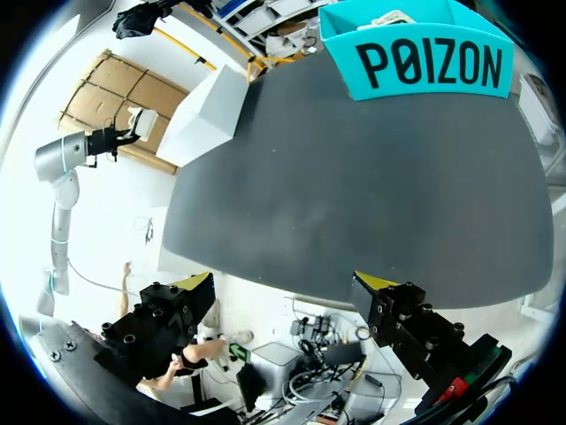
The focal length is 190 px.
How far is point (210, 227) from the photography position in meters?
0.479

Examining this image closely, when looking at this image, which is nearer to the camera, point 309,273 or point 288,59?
point 309,273

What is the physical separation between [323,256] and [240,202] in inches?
9.28

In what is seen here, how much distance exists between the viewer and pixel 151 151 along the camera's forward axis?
1.151 m

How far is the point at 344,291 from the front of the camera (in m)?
0.249

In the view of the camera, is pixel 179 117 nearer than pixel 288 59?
Yes

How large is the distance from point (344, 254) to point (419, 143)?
0.719 ft

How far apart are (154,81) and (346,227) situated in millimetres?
1891

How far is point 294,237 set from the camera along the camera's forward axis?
1.060 feet

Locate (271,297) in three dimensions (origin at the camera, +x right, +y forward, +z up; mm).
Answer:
(-91, 1145, -579)

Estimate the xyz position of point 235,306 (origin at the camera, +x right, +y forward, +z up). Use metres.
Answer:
(-0.391, 1.315, -0.765)

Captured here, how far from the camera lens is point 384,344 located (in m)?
0.060

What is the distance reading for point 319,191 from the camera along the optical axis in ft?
1.045

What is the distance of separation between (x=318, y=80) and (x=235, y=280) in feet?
4.589

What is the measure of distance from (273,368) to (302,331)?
25.8cm

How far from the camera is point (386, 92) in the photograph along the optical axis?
27.1 cm

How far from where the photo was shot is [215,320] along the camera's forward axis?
139.3 centimetres

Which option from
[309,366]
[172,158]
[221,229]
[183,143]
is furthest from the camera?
[309,366]

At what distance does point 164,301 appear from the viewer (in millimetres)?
62

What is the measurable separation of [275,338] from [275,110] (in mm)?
1179

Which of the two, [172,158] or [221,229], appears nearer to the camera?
[221,229]

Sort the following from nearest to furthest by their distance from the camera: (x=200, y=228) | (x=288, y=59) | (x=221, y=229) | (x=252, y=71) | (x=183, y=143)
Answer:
1. (x=221, y=229)
2. (x=200, y=228)
3. (x=183, y=143)
4. (x=288, y=59)
5. (x=252, y=71)

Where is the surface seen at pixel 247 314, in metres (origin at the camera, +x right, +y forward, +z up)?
(-0.282, 1.231, -0.782)
